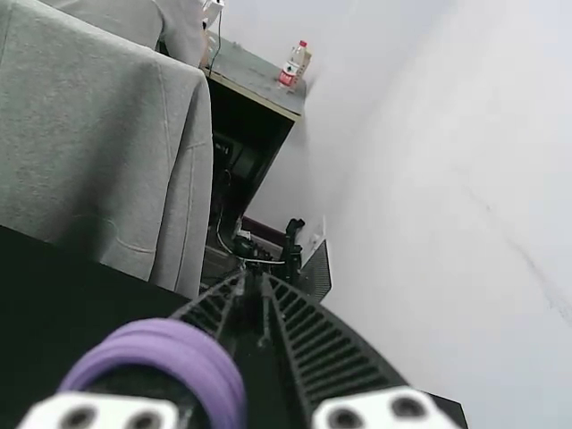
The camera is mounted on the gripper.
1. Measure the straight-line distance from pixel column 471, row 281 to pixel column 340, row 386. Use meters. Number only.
0.751
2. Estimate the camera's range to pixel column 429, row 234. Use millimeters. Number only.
929
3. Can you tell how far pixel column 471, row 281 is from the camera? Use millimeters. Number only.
750
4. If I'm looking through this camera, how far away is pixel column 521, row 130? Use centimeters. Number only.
78.3
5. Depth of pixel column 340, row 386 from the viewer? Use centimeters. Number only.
8.7
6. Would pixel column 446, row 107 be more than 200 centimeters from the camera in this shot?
no
